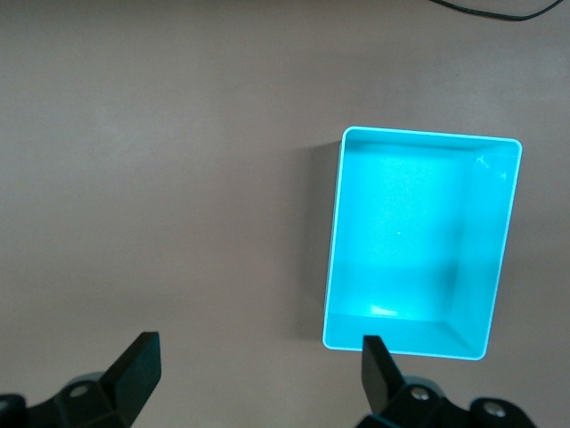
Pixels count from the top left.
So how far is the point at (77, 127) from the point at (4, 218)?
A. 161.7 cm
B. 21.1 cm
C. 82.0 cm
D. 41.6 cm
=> B
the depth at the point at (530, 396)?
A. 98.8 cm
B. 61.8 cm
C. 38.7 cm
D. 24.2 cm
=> B
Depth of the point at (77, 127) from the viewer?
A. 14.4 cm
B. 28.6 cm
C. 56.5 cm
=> C
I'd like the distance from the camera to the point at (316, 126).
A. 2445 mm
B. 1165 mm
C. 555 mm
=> C
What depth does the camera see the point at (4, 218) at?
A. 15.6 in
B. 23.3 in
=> B
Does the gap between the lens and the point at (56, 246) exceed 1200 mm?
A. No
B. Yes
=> A
